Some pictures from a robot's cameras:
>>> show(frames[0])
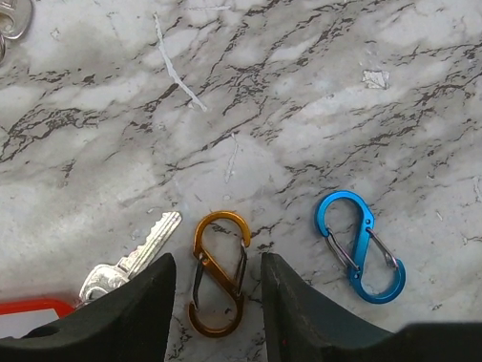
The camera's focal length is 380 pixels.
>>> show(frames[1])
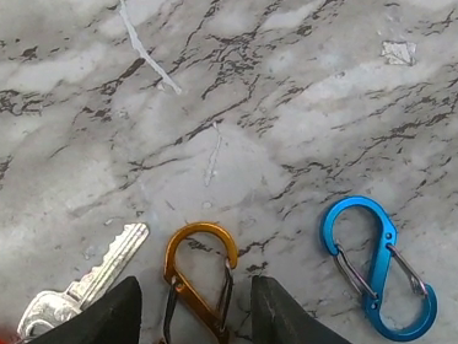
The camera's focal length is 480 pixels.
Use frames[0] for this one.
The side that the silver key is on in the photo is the left.
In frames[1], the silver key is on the left.
